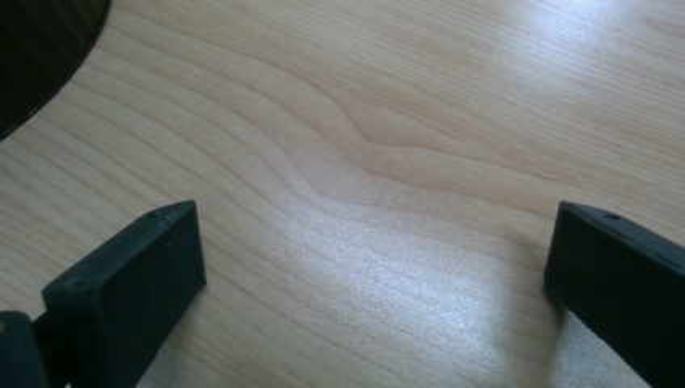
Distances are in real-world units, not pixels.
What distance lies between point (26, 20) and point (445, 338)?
15.9 centimetres

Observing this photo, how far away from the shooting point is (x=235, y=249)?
105 mm

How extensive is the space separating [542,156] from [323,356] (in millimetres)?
94

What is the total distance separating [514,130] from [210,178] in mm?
104

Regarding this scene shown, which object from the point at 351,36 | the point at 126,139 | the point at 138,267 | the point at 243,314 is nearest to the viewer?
the point at 138,267

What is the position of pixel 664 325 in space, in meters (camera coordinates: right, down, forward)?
(0.056, 0.023, 0.061)

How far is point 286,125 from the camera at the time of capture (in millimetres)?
123

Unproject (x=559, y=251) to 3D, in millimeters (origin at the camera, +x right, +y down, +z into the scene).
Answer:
(51, 14, 82)

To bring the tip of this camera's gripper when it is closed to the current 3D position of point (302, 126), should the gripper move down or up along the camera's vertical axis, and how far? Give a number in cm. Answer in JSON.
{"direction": "up", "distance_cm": 3.0}

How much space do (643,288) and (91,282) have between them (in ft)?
0.310

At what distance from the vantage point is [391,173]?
4.53 inches

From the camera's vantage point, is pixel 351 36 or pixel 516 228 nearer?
pixel 516 228

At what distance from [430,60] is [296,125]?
0.191 ft

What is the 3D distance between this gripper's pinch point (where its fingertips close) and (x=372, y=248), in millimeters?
12

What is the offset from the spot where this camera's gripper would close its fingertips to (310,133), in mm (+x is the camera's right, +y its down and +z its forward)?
(-19, -27, 9)

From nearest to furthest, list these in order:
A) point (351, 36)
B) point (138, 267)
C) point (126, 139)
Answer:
1. point (138, 267)
2. point (126, 139)
3. point (351, 36)

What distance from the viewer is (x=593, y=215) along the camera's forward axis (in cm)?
7.6

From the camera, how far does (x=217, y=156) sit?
11.8 cm

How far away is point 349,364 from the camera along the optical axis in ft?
0.305

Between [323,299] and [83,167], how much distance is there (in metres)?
0.091

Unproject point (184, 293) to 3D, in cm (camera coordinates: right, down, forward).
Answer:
(-3.5, 2.2, 7.9)

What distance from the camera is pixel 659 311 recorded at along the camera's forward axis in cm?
6.1

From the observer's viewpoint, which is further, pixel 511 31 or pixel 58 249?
pixel 511 31

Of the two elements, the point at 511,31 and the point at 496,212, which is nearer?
the point at 496,212

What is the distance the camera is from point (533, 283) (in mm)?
101

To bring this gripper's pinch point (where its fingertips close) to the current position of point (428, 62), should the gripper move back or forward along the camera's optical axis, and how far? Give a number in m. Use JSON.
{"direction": "forward", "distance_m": 0.022}

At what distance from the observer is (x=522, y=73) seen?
0.433 ft
